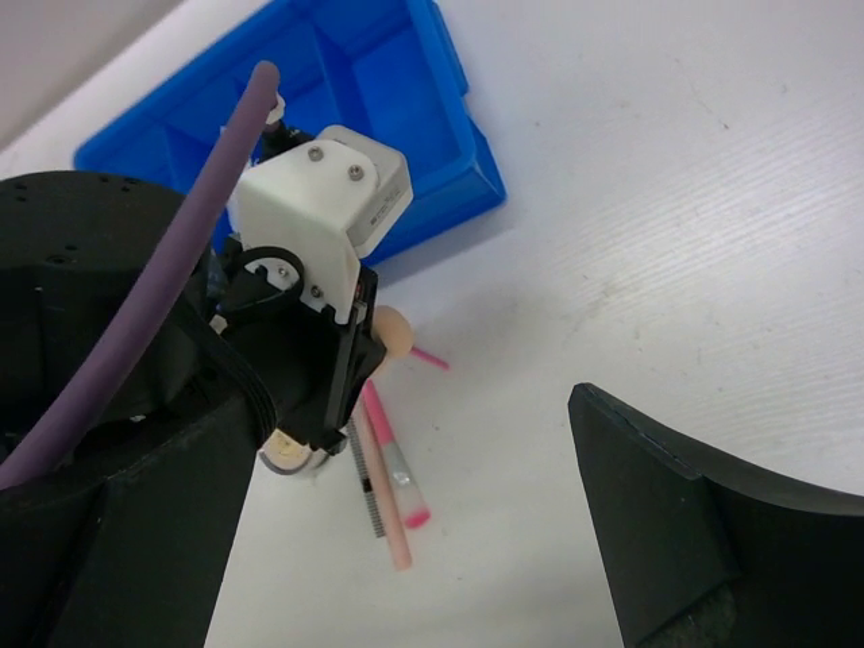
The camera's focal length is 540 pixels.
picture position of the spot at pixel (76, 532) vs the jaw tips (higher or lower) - lower
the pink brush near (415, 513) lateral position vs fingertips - left by 0.9 cm
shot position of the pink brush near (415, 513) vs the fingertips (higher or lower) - lower
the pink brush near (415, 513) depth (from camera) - 39.8 cm
